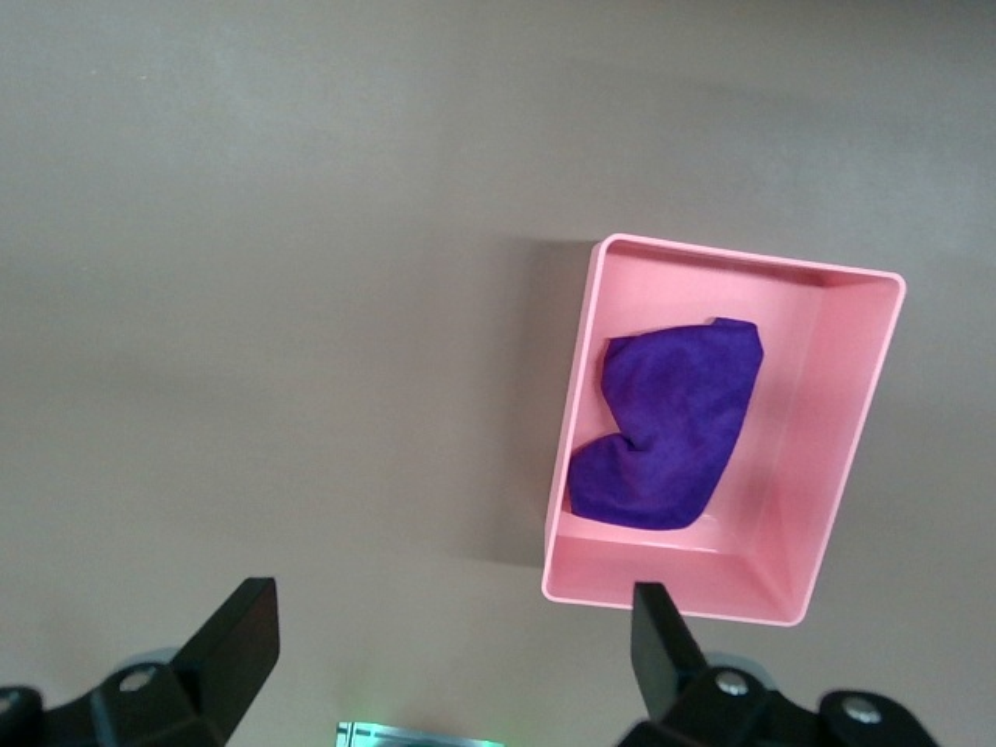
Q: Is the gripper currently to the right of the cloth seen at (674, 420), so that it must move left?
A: No.
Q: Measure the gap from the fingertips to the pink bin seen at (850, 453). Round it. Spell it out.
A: Forty-five centimetres.
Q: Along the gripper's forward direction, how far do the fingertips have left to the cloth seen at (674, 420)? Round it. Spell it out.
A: Thirty-nine centimetres.
